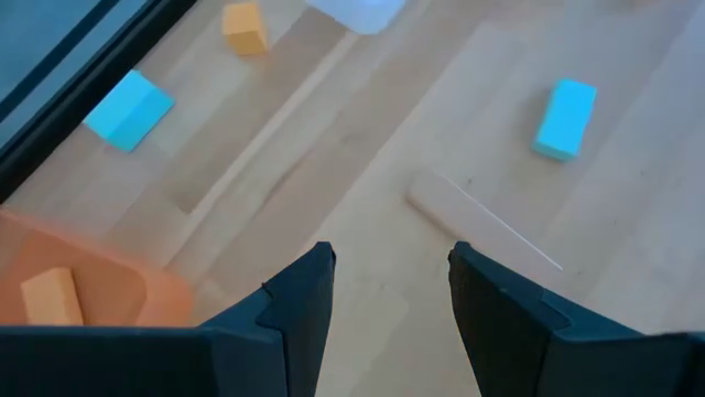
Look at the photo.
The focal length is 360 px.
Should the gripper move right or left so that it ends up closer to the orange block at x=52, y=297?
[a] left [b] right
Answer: [a] left
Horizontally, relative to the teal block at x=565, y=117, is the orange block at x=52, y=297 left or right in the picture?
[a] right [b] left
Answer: [b] left
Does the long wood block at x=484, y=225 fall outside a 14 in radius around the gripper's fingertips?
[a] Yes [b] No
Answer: [b] No
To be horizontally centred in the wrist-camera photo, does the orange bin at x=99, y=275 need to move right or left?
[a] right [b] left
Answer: [a] right
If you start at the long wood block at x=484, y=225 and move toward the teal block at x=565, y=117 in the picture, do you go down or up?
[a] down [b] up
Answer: [b] up
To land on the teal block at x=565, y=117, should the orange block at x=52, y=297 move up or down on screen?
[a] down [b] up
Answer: [b] up
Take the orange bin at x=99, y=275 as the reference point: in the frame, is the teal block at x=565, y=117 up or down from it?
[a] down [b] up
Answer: [b] up
